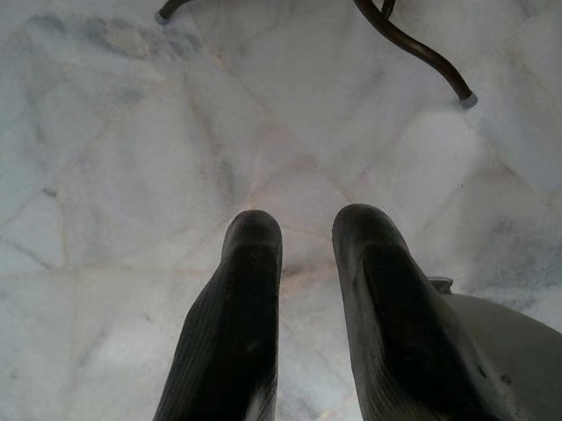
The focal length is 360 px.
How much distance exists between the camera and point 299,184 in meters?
0.675

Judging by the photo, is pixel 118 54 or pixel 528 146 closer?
pixel 528 146

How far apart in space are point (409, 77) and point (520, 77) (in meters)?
0.207

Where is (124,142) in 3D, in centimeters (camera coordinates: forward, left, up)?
(71.9, 32.0, 13.2)

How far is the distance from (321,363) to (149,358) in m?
0.321

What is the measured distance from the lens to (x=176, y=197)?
69.4 centimetres

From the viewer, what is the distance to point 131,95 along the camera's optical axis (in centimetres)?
73.2

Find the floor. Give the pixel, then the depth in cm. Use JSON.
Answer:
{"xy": [132, 174], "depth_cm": 70.9}

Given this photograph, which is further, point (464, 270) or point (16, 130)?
point (16, 130)

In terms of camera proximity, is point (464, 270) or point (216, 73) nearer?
point (464, 270)

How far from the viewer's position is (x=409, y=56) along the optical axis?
2.267ft

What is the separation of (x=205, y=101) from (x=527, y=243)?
0.660 m

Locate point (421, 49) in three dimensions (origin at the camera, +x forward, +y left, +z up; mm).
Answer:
(569, -225, 255)

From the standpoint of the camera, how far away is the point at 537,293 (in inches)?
24.31

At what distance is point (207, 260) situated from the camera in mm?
674

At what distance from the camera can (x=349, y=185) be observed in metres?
0.667

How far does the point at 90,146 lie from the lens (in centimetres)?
72.7

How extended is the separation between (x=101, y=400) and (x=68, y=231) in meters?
0.330
